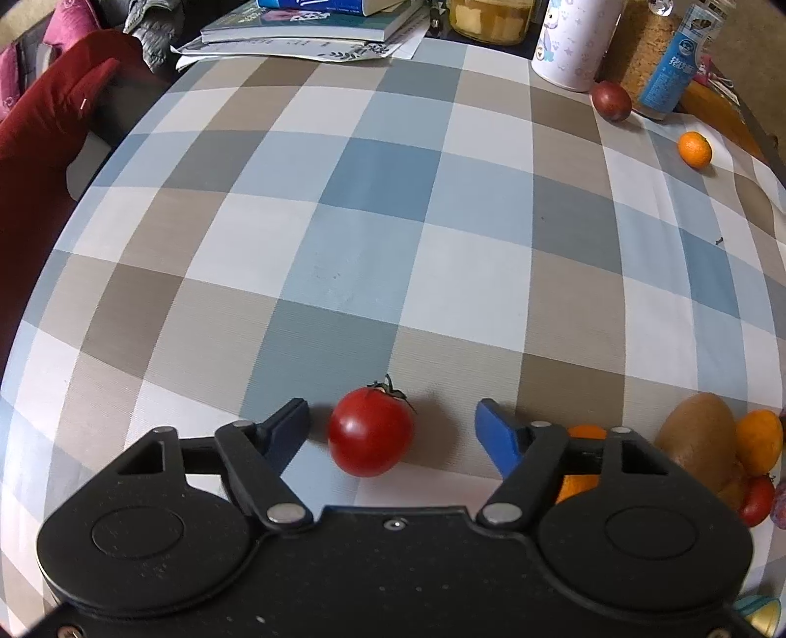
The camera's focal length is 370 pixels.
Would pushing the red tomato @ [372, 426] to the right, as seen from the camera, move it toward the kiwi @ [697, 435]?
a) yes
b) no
a)
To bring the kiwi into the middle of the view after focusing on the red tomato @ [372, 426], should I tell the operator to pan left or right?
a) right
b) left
a)
